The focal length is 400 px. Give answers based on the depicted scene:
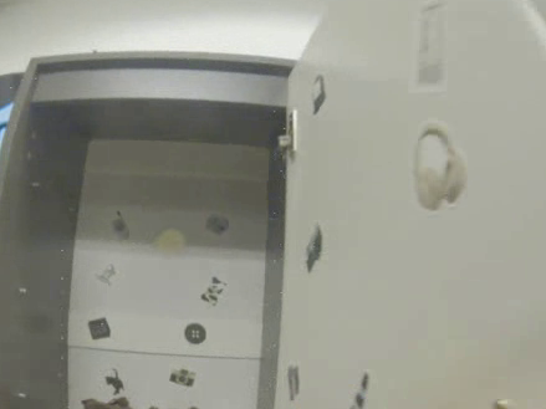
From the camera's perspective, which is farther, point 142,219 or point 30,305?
point 142,219

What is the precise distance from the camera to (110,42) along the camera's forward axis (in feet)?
4.487

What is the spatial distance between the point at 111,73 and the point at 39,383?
0.537m

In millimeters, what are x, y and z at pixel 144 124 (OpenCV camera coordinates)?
(-203, -156, 625)

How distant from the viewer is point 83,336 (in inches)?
23.55

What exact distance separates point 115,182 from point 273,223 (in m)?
0.300

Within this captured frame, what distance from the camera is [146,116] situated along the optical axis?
581 mm

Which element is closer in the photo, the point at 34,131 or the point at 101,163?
the point at 34,131

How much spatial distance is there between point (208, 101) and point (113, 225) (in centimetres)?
31.8

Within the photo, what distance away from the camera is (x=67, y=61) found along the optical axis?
1.604ft

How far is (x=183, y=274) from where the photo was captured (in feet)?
2.184

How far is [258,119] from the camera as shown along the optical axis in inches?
23.31

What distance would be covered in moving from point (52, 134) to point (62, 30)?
1225mm

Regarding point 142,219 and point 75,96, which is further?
point 142,219

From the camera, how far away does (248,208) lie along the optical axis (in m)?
0.724

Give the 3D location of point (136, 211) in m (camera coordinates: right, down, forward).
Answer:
(-0.241, 0.010, 0.685)

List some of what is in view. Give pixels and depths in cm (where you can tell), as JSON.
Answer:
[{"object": "door", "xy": [445, 320]}, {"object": "open shoe cabinet", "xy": [40, 245], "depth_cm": 51.9}]

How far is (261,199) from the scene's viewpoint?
2.408 ft
